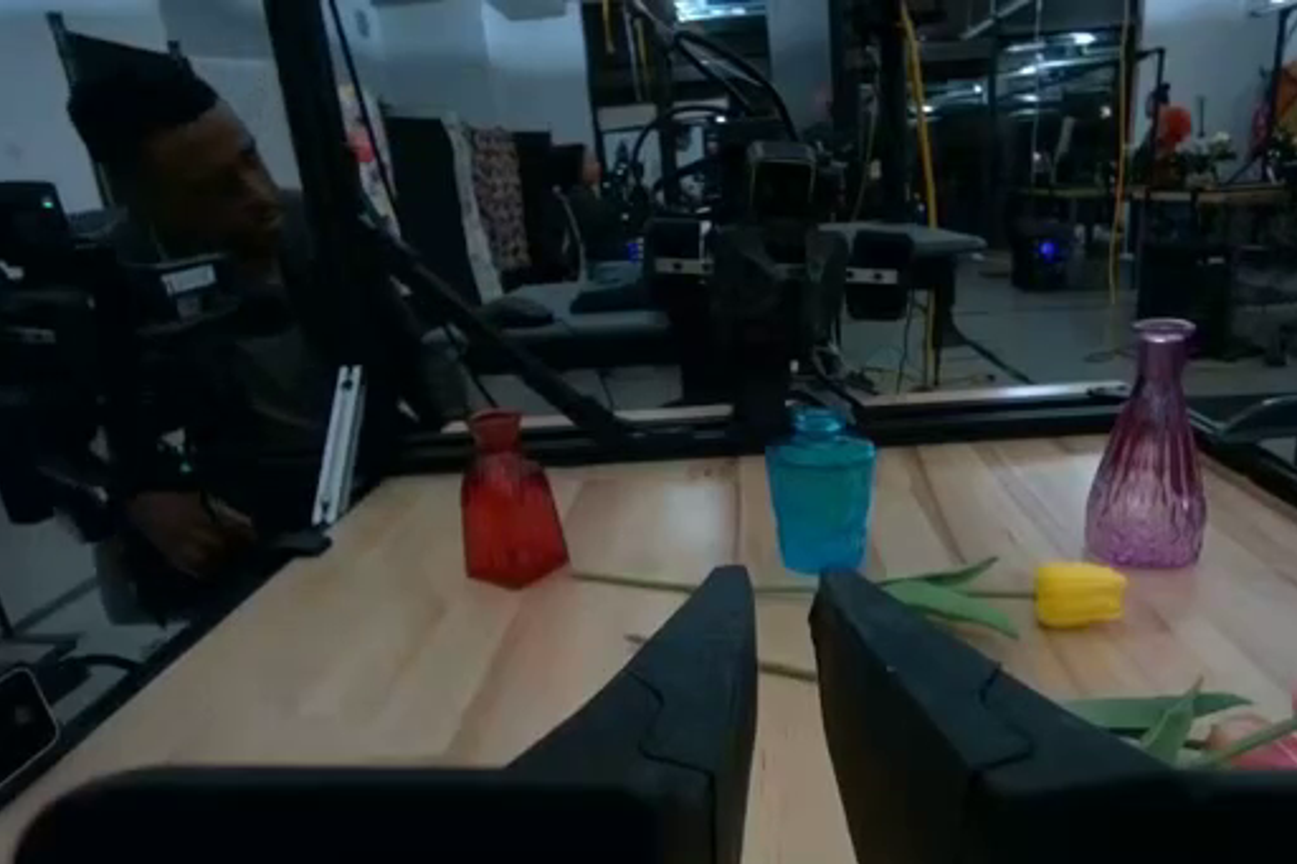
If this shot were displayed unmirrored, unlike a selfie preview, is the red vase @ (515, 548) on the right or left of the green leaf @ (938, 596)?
left
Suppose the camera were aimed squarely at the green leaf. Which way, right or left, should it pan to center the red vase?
left
